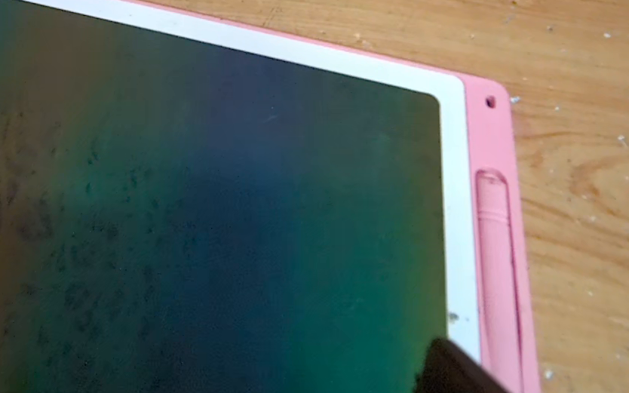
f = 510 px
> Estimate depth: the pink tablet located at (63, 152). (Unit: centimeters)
approximately 14.5 centimeters
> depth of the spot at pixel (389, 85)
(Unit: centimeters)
approximately 18.4 centimeters
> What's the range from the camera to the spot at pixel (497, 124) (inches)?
approximately 7.6 inches
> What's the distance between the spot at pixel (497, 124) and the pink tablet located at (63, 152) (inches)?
approximately 5.6 inches
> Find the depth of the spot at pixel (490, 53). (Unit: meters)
approximately 0.204 meters
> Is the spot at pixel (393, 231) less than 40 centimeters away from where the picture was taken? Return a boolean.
true
